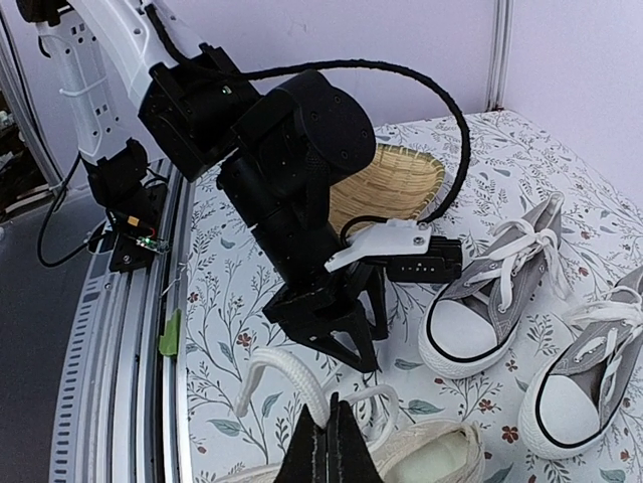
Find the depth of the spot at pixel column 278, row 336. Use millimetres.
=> 335 mm
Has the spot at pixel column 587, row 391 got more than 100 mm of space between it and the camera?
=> Yes
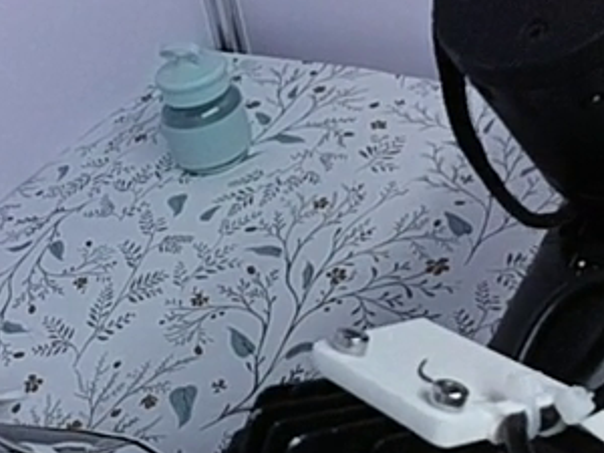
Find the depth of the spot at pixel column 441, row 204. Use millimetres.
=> 559 mm
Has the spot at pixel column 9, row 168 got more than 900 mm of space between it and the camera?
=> No
